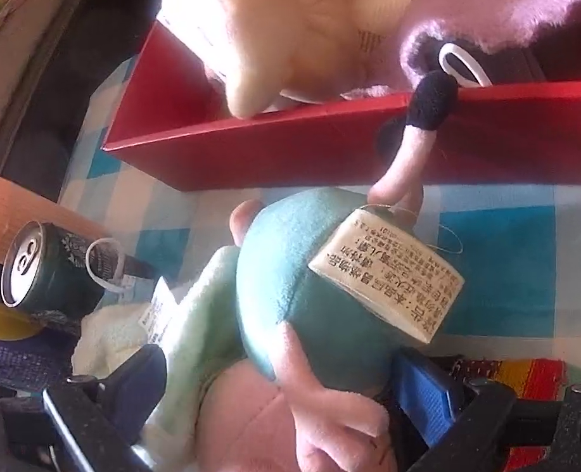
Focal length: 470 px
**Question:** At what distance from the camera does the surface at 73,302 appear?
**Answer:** 0.240 m, roughly.

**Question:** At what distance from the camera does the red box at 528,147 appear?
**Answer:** 0.152 m, roughly.

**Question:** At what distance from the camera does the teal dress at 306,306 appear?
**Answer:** 0.128 m, roughly.

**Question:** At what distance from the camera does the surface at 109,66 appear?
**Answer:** 0.525 m, roughly.

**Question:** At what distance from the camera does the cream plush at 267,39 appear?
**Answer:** 0.173 m, roughly.

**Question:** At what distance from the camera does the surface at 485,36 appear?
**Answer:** 0.141 m, roughly.

